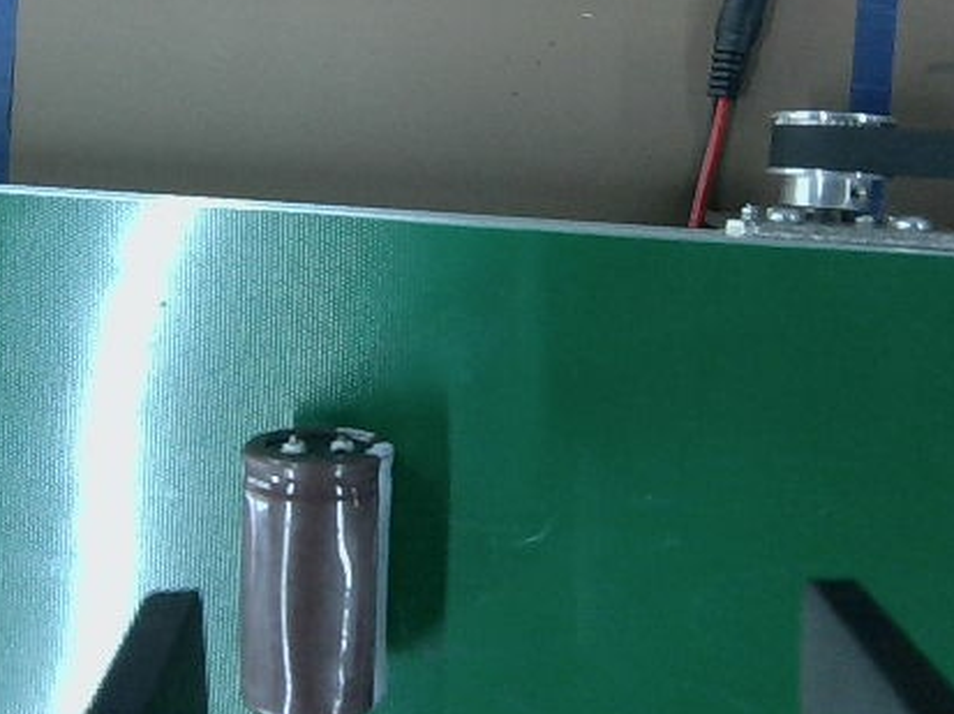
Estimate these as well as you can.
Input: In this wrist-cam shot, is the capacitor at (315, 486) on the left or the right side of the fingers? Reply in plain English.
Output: Left.
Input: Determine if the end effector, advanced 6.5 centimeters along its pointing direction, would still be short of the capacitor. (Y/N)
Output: N
